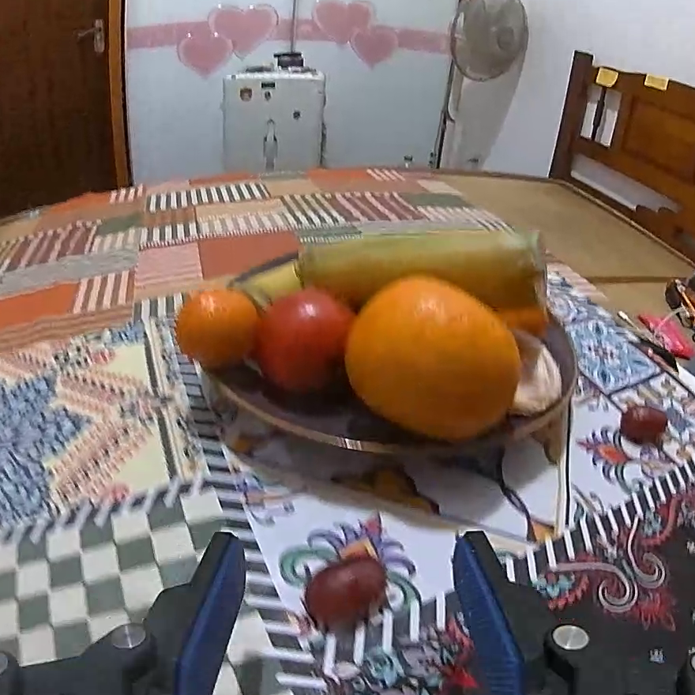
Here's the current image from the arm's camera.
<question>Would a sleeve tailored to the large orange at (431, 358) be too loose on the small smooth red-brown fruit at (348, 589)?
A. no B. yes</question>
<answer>B</answer>
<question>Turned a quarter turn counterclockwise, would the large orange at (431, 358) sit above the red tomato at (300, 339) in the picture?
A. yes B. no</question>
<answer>A</answer>
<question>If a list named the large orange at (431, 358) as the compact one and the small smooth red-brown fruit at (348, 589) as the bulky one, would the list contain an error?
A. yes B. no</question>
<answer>A</answer>
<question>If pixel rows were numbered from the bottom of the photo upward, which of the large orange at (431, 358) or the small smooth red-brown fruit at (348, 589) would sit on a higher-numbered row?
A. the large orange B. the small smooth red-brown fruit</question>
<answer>A</answer>
